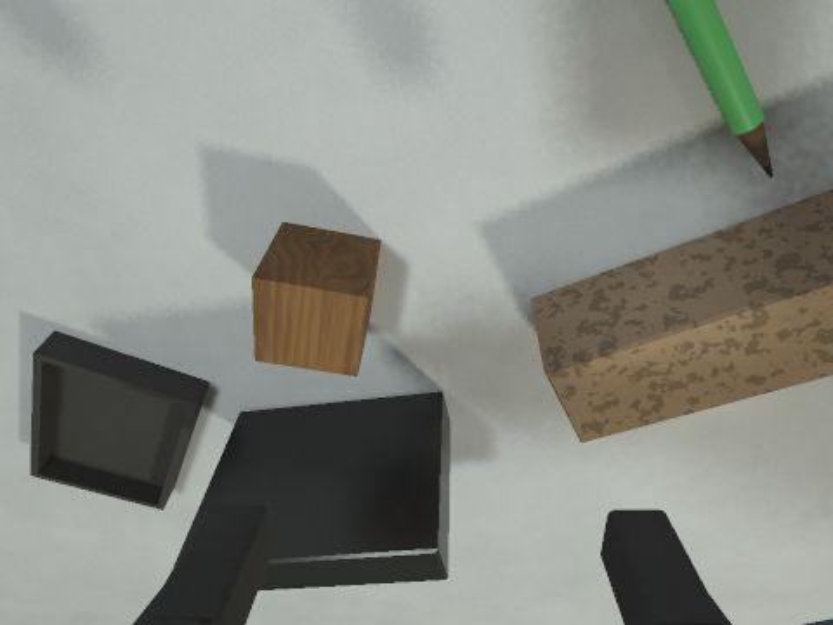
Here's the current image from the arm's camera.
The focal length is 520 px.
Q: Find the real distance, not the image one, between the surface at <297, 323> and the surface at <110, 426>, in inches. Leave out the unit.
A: 4.5
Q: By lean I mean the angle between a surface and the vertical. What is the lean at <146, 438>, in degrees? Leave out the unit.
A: 90
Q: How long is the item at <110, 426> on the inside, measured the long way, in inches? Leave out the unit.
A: 2.6
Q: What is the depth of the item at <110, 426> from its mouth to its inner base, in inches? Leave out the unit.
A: 0.3
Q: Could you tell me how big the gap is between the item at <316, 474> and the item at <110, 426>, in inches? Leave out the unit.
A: 0.5
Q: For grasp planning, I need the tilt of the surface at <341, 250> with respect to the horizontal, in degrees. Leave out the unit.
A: 90
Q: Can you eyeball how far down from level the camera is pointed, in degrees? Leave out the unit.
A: 52
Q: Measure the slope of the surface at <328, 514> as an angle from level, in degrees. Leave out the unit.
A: 90
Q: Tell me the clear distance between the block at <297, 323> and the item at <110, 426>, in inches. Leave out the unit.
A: 1.9
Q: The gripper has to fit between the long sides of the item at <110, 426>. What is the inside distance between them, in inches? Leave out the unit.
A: 1.7
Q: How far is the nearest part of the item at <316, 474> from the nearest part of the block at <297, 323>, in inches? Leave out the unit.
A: 1.4
